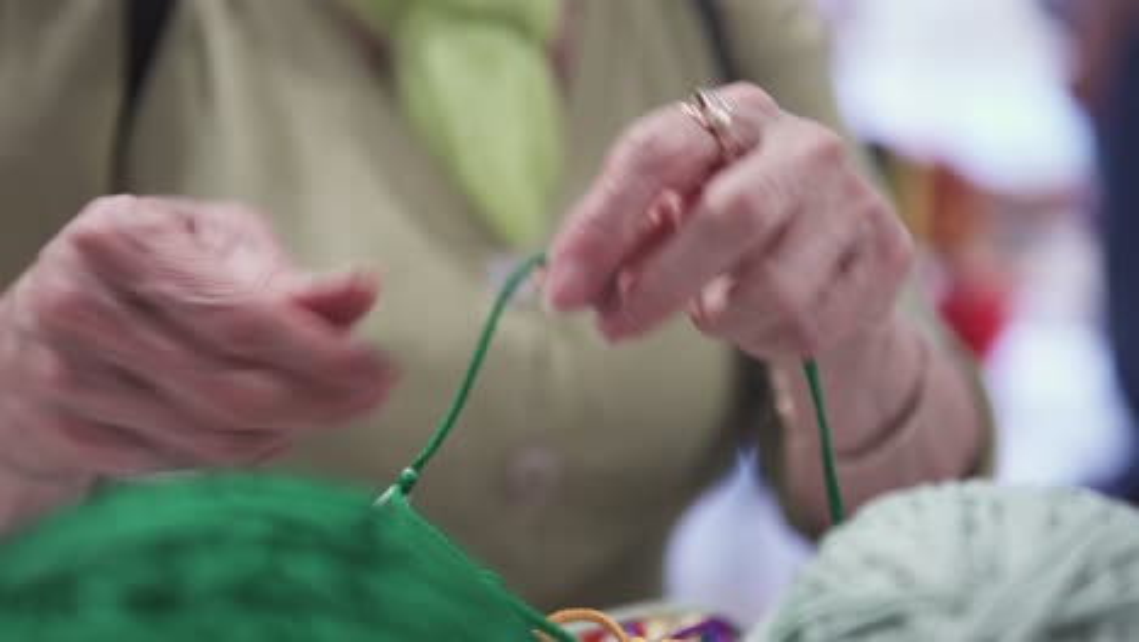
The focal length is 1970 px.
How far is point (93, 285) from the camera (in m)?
0.495
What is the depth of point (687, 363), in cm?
74.6
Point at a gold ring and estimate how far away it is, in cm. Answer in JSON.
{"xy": [714, 120], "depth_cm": 51.0}
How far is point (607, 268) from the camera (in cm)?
51.5
